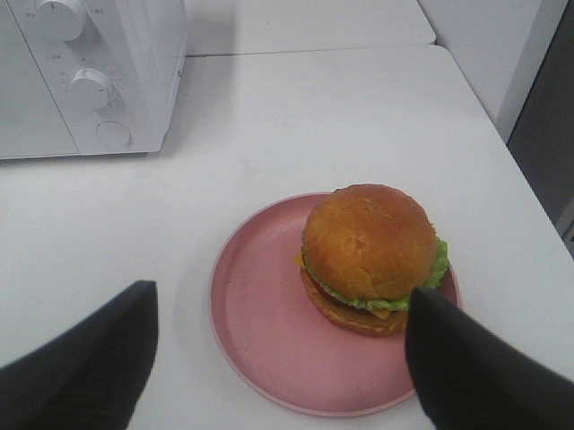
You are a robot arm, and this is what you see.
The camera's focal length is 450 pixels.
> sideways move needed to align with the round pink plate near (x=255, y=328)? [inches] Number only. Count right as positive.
-0.9
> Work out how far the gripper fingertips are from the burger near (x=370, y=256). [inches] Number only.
7.5
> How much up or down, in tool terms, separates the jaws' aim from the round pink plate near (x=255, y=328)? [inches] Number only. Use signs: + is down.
6.0
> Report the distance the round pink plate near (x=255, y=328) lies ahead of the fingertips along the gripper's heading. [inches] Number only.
7.8
